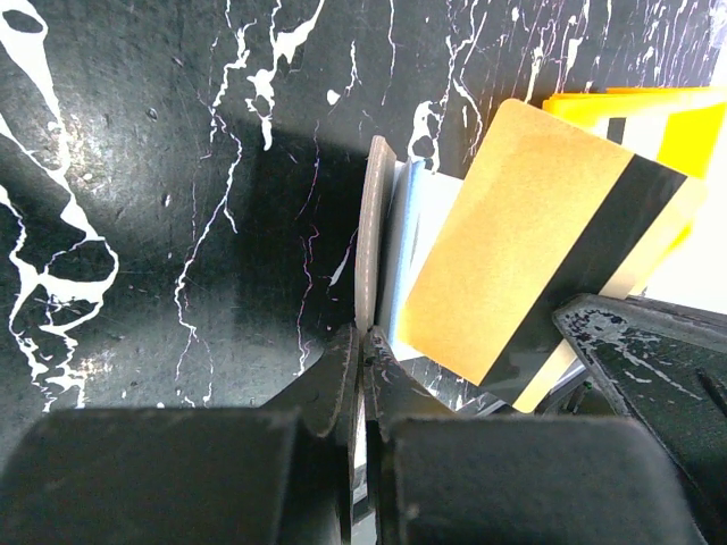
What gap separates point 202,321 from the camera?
16.1cm

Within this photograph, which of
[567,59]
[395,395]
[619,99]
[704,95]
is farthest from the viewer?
[567,59]

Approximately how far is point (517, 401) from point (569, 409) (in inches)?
14.74

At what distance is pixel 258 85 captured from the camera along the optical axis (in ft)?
0.493

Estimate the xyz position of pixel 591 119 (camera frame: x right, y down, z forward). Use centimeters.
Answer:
(12.3, -8.5, 23.8)

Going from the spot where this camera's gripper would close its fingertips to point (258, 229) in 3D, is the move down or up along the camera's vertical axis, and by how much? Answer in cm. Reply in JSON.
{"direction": "up", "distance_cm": 3.7}

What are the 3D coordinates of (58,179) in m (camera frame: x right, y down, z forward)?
(-0.083, -0.026, 0.119)

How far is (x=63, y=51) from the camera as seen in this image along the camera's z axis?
0.112 m

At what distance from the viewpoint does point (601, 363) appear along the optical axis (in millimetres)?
123

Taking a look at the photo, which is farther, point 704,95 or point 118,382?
point 704,95

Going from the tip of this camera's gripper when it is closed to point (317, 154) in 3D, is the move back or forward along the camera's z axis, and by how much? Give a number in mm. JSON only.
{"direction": "forward", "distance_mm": 26}

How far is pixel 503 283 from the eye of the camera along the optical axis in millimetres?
138

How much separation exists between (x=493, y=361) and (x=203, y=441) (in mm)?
129

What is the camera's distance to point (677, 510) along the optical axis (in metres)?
0.029

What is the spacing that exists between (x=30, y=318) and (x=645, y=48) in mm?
478

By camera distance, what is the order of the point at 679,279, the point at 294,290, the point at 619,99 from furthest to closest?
the point at 679,279, the point at 619,99, the point at 294,290

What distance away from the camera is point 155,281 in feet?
0.475

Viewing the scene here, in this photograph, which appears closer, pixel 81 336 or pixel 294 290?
pixel 81 336

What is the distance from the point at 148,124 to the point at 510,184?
0.108 meters

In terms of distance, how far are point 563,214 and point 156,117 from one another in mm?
122

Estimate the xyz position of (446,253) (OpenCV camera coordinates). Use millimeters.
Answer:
(27, -7, 144)

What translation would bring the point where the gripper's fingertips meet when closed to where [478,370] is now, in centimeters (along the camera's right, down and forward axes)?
(4.1, 1.3, 0.2)

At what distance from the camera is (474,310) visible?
0.145m

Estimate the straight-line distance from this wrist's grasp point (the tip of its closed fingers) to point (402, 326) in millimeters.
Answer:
17

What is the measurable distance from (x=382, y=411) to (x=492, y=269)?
0.076 metres

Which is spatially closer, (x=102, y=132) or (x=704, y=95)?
(x=102, y=132)

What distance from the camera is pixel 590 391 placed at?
49.2 cm
